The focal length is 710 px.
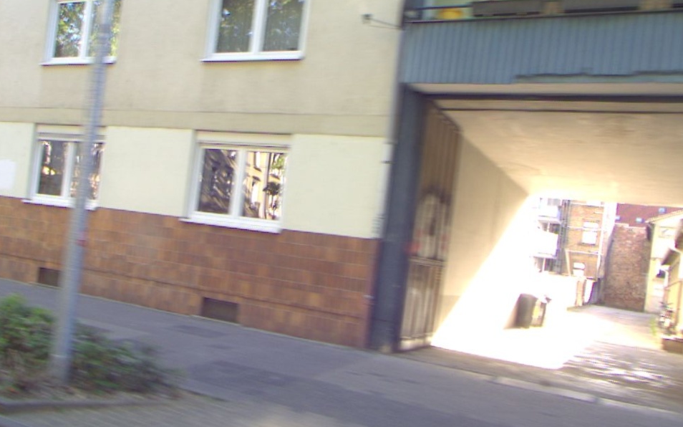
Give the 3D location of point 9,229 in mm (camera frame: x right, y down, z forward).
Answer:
(-6890, 301, 13888)

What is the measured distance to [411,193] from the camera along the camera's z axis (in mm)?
10872

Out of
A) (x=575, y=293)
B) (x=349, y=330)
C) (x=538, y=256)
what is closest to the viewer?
(x=349, y=330)

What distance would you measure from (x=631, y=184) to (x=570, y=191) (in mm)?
2435

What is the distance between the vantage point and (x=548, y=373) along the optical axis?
11.6 meters

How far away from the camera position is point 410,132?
10935 millimetres

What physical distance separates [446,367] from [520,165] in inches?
279

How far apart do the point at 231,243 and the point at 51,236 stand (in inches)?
166

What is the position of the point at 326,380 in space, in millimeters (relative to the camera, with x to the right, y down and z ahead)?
(-188, 1883, 8308)

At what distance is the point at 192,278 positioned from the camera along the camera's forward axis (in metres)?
12.1

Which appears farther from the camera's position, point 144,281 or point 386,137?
point 144,281

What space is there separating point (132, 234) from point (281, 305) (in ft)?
10.8

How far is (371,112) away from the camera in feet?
36.8

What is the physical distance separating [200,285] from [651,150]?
8108mm

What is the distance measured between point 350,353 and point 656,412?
3868 mm

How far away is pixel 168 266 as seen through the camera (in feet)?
40.5

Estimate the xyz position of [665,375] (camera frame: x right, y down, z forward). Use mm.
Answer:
(5923, 2910, 14139)

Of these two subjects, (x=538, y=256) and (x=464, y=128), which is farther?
(x=538, y=256)

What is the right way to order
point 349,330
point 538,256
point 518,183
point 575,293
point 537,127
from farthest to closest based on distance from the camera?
point 538,256 > point 575,293 > point 518,183 > point 537,127 > point 349,330

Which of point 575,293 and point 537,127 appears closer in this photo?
point 537,127

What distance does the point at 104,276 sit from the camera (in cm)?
1282

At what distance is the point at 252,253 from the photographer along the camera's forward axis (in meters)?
11.7

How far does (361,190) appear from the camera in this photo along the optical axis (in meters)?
11.1
